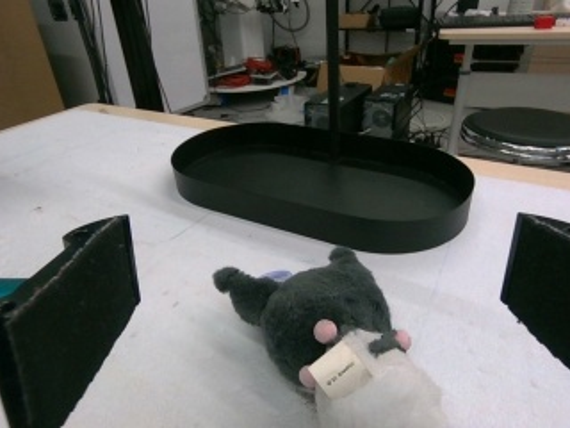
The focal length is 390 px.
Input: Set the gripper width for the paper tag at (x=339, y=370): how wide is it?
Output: about 1.7 centimetres
